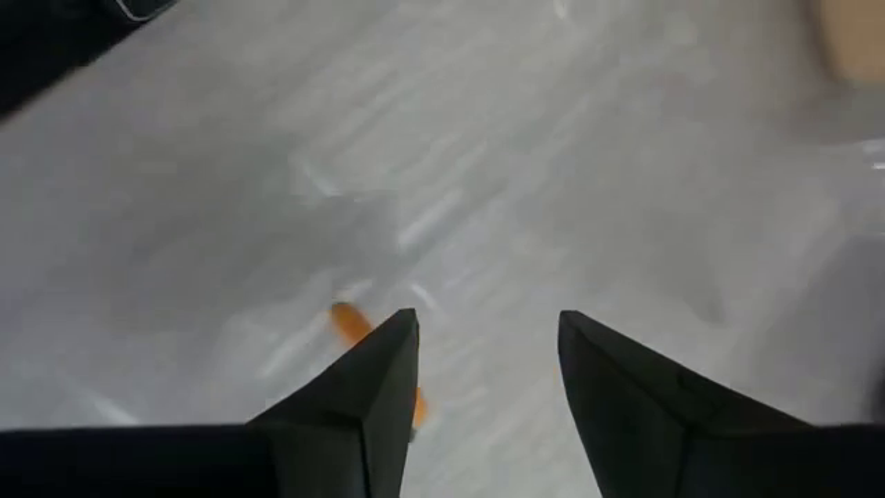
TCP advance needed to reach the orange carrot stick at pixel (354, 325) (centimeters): 4
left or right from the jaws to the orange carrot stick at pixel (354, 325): left
